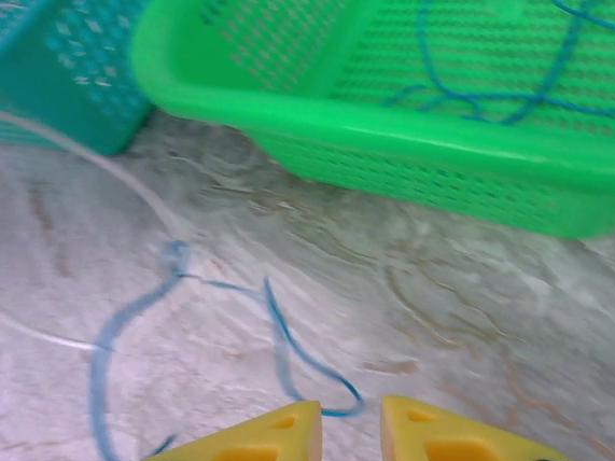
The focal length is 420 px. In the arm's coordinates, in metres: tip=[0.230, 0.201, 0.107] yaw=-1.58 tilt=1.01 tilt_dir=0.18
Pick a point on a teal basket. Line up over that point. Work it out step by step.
Teal basket: at (66, 72)
Where the gripper would land: (416, 457)
Offset right in the image ≈ -0.176 m
Offset up in the image ≈ 0.209 m
Image right, in the arm's axes = (cos(yaw), sin(yaw)) = (cos(-1.58), sin(-1.58)) = (-0.009, -1.000)
Image up, in the arm's axes = (-sin(yaw), cos(yaw)) = (1.000, -0.009)
Move = offset right · image right + offset up · image up = -0.176 · (-0.009, -1.000) + 0.209 · (1.000, -0.009) = (0.211, 0.174) m
Goal = tip + move = (0.230, 0.201) + (0.211, 0.174) = (0.441, 0.375) m
Length of the move = √(0.211² + 0.174²) = 0.273 m
Lined up to begin with (within 0.02 m)? 0.273 ≥ 0.02, so no
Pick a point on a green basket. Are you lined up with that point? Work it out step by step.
Green basket: at (303, 74)
Where the gripper would land: (416, 457)
Offset right in the image ≈ -0.047 m
Offset up in the image ≈ 0.224 m
Image right, in the arm's axes = (cos(yaw), sin(yaw)) = (cos(-1.58), sin(-1.58)) = (-0.009, -1.000)
Image up, in the arm's axes = (-sin(yaw), cos(yaw)) = (1.000, -0.009)
Move = offset right · image right + offset up · image up = -0.047 · (-0.009, -1.000) + 0.224 · (1.000, -0.009) = (0.224, 0.045) m
Goal = tip + move = (0.230, 0.201) + (0.224, 0.045) = (0.454, 0.246) m
Length of the move = √(0.224² + 0.045²) = 0.228 m
Lined up (within 0.02 m)? 0.228 ≥ 0.02, so no
